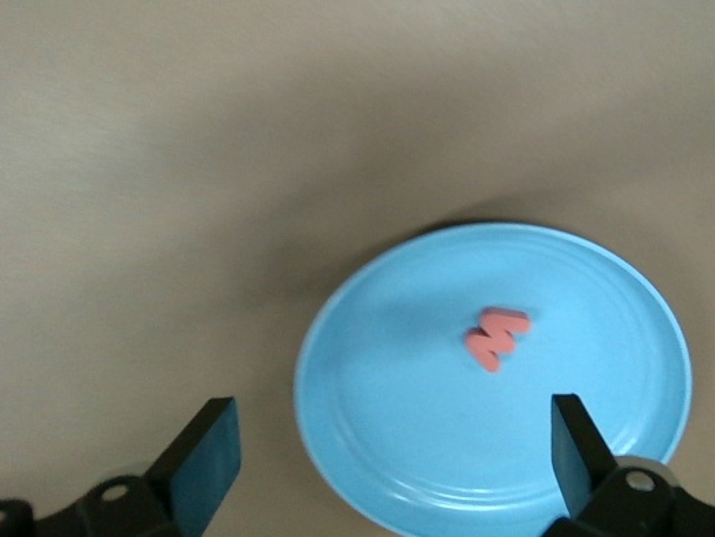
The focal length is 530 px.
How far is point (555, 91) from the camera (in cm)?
24.0
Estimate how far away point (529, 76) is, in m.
0.238
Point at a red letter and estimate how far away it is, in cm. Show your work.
Pixel: (496, 338)
Edge pixels: (476, 359), (512, 311)
Apparent span = sqrt((512 - 476)^2 + (359 - 311)^2) = 60 px
Physical span ≈ 3.2 cm
Distance from the camera = focal length * physical span / apparent span = 530 * 3.2 / 60 = 28.3 cm
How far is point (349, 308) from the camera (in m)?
0.262
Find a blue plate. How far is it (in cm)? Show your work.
Pixel: (387, 482)
Edge pixels: (323, 475), (650, 284)
Apparent span = sqrt((650 - 323)^2 + (475 - 284)^2) = 379 px
Physical span ≈ 19.4 cm
Distance from the camera = focal length * physical span / apparent span = 530 * 19.4 / 379 = 27.1 cm
